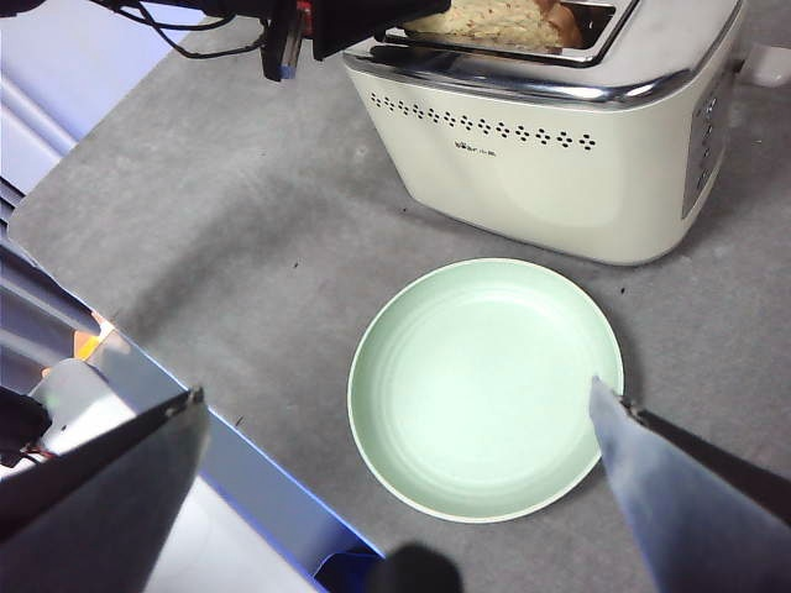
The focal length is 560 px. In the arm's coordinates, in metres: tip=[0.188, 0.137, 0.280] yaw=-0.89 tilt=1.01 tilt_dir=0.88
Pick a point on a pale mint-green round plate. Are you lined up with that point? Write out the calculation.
Pale mint-green round plate: pixel (485, 387)
Going straight down, the gripper lands at: (526, 577)
Gap right in the image ≈ -0.015 m
Gap up in the image ≈ 0.126 m
Image right, in the arm's axes = (cos(yaw), sin(yaw)) = (cos(-0.89), sin(-0.89)) = (0.629, -0.777)
Image up, in the arm's axes = (-sin(yaw), cos(yaw)) = (0.777, 0.629)
Move = gap right * image right + gap up * image up = -0.015 * (0.629, -0.777) + 0.126 * (0.777, 0.629) = (0.088, 0.091) m
Target = tip + move = (0.188, 0.137) + (0.088, 0.091) = (0.276, 0.228) m
Distance to move = sqrt(0.088^2 + 0.091^2) = 0.127 m
Lined up (within 0.02 m)? 0.127 >= 0.02, so no
